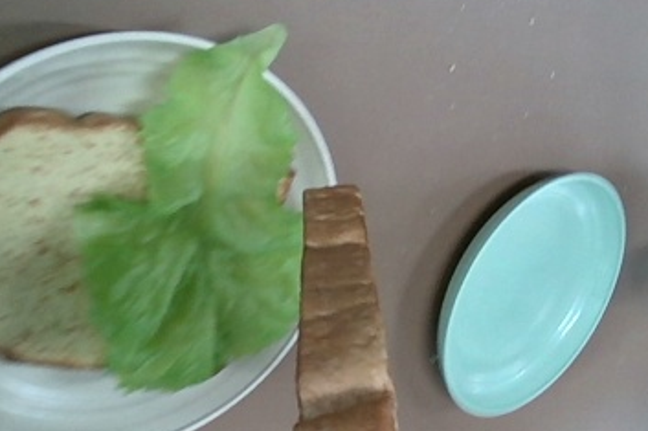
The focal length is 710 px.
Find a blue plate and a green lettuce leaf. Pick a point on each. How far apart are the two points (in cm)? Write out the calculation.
Blue plate: at (533, 283), depth ≈ 57.2 cm
Green lettuce leaf: at (189, 266), depth ≈ 32.5 cm
Difference in the image plane ≈ 20.2 cm
Depth difference = 57.2 − 32.5 = 24.7 cm
Total distance = √(difference in the image plane² + depth difference²) = √(20.2² + 24.7²) = 31.9 cm
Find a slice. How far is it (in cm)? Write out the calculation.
Pixel: (2, 266)
Edges: (4, 355), (59, 112)
Size in pixels = √((59 − 4)² + (355 − 112)²) = 249 px
Real size ≈ 10.4 cm
Distance from the camera = focal length × real size / size in pixels = 710 × 10.4 / 249 = 29.7 cm
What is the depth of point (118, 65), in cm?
28.8
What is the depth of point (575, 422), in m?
0.755
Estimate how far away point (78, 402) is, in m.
0.343
